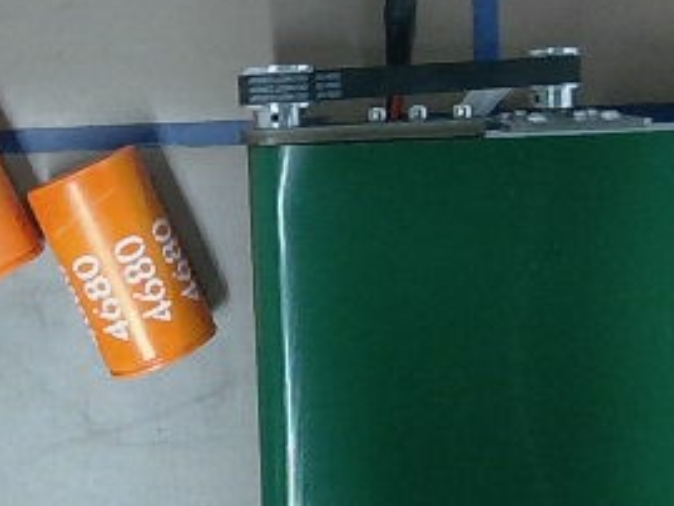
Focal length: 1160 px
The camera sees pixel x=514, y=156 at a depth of 39.9 cm.
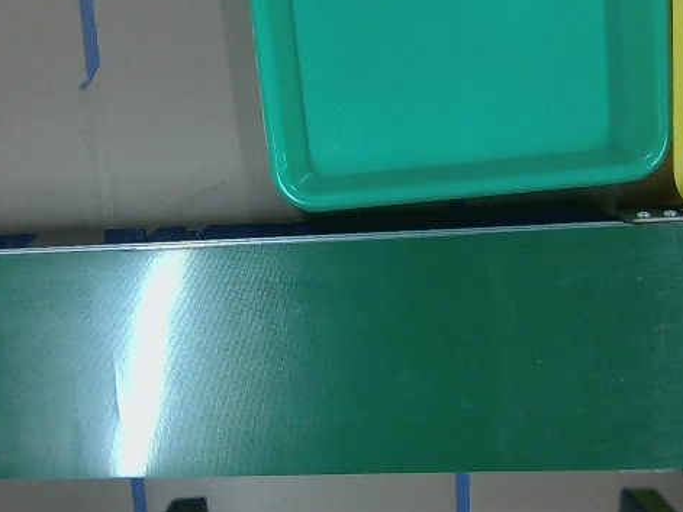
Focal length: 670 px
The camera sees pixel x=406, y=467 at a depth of 41.4 cm.
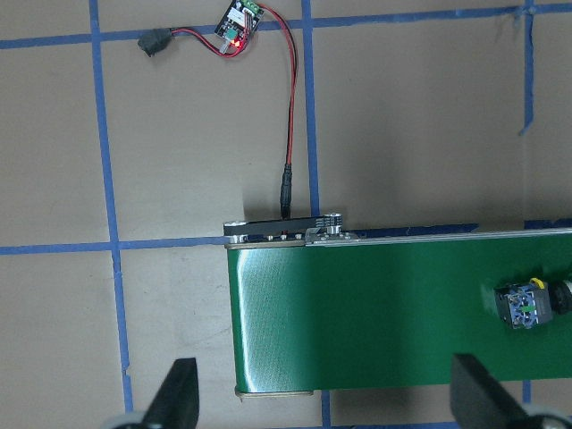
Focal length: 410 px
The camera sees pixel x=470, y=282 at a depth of 41.0 cm.
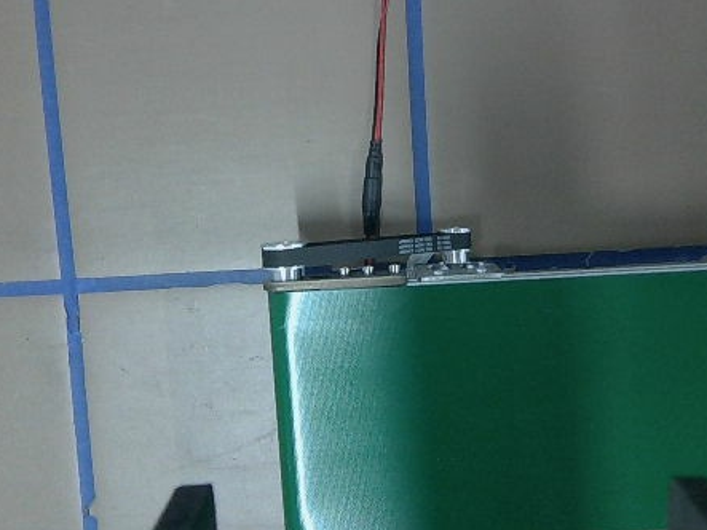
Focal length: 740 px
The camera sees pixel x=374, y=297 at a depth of 41.8 cm.
